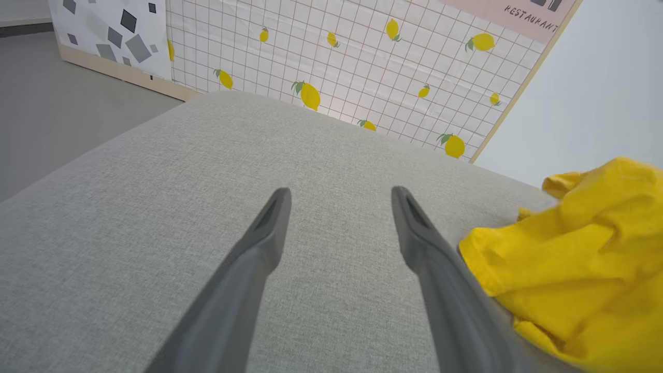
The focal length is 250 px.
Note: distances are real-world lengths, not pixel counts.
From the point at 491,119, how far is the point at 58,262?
3.497ft

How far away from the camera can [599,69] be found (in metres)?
0.88

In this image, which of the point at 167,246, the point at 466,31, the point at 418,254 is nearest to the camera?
the point at 418,254

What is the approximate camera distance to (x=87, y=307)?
148 mm

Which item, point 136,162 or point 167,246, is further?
point 136,162

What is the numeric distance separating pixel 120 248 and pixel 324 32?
82.7cm

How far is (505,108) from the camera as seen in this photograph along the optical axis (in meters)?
0.84

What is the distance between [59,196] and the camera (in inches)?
8.16

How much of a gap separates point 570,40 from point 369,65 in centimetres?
72.2

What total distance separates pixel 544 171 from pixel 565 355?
1235 mm

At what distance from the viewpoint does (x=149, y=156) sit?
10.42 inches

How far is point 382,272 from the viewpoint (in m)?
0.21

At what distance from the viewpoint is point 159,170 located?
250mm

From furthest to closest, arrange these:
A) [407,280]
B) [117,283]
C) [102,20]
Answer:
[102,20] → [407,280] → [117,283]

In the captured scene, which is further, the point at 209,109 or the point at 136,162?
the point at 209,109

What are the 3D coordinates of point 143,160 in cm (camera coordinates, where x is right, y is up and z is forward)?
(-19.5, 1.6, 25.8)

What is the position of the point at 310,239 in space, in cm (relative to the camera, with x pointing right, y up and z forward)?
(-1.8, -5.6, 22.3)

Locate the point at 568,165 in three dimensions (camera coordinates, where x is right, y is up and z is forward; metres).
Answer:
(1.047, 0.048, 1.079)

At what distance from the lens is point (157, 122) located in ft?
1.09

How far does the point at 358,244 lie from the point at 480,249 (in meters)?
0.12

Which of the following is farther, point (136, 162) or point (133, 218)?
point (136, 162)

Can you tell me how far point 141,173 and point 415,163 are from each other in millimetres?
348

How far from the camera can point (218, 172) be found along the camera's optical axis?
10.32 inches
